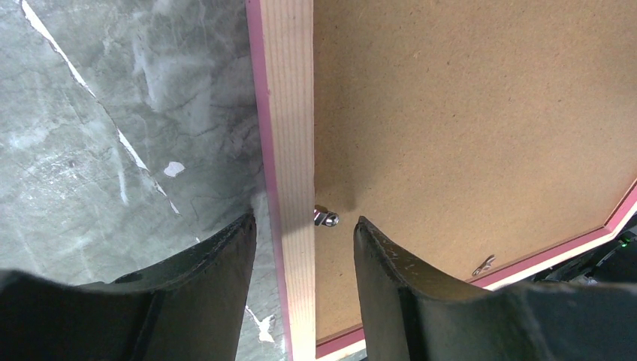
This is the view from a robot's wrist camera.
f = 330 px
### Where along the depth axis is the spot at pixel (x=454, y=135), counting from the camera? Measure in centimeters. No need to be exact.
~17 centimeters

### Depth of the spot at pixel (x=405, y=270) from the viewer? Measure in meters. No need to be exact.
~0.08 meters

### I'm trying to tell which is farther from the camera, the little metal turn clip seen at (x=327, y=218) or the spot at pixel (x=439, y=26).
The little metal turn clip seen at (x=327, y=218)

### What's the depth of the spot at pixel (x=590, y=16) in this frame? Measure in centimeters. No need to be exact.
~16 centimeters

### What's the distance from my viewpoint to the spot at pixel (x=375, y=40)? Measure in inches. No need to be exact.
~5 inches

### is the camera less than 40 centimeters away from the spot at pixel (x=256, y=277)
Yes

